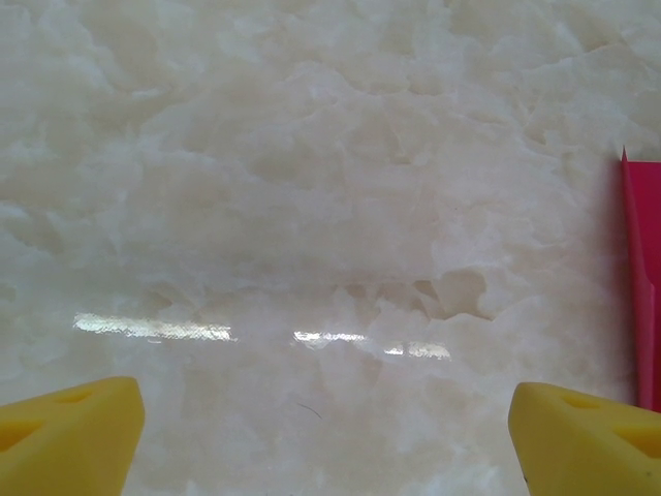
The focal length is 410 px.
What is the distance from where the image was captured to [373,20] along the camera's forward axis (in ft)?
0.767

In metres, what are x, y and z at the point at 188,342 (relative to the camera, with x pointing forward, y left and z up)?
(0.191, 0.064, -0.043)

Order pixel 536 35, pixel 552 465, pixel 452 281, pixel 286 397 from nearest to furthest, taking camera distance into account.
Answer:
pixel 552 465 → pixel 286 397 → pixel 452 281 → pixel 536 35

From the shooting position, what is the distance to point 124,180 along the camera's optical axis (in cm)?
19.9

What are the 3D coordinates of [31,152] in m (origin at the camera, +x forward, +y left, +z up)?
(0.195, 0.142, 0.048)

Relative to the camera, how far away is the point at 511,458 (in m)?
0.204

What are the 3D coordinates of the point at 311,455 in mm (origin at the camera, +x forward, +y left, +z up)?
(191, 6, -96)

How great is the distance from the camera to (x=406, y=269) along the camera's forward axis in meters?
0.212

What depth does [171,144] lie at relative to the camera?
0.206 metres

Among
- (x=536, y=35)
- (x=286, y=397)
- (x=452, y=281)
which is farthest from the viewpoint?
(x=536, y=35)

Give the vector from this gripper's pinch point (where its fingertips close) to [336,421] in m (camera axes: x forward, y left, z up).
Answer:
(0.101, -0.005, -0.047)

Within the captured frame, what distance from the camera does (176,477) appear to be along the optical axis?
181mm

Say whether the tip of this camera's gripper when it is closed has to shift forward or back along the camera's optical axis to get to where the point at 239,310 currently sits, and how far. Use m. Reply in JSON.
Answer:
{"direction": "forward", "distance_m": 0.103}

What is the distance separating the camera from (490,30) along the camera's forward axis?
0.245 m

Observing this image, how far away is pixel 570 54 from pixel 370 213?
0.556ft

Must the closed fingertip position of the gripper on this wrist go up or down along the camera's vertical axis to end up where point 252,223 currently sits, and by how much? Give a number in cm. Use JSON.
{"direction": "up", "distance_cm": 4.8}

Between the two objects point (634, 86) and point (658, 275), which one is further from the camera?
point (634, 86)

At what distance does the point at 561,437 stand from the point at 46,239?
0.700ft

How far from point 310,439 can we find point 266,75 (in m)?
0.188

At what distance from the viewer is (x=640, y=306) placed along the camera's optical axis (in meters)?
0.219

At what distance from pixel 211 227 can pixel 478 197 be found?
145mm

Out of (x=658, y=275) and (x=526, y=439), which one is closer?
(x=526, y=439)

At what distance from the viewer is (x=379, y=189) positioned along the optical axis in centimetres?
21.8

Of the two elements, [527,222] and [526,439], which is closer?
[526,439]

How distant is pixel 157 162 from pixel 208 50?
0.224 ft

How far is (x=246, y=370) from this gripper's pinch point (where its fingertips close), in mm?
108

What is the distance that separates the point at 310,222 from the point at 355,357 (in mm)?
71
